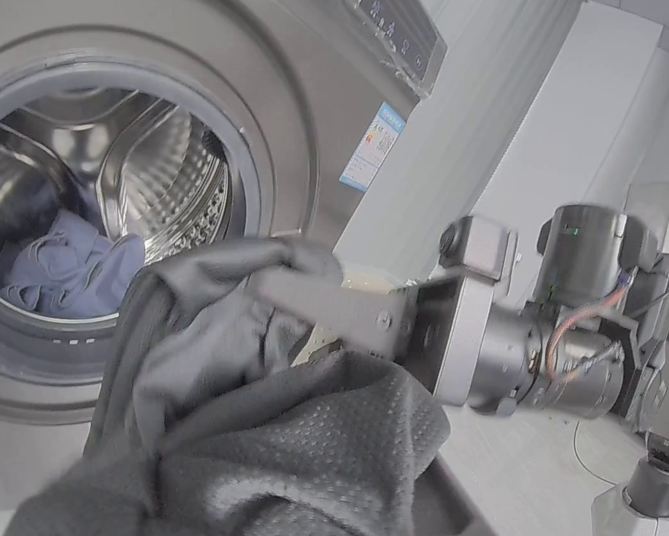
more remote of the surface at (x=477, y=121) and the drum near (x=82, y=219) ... surface at (x=477, y=121)
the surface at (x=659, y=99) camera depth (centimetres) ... 174
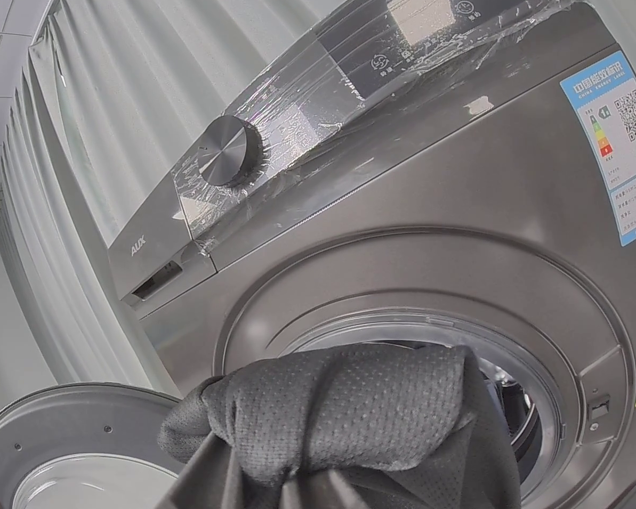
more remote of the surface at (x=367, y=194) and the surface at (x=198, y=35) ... surface at (x=198, y=35)
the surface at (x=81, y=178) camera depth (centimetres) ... 107
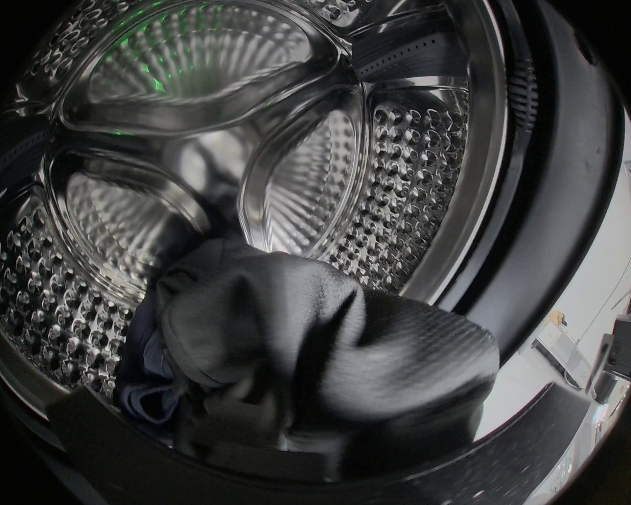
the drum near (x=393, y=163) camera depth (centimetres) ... 24
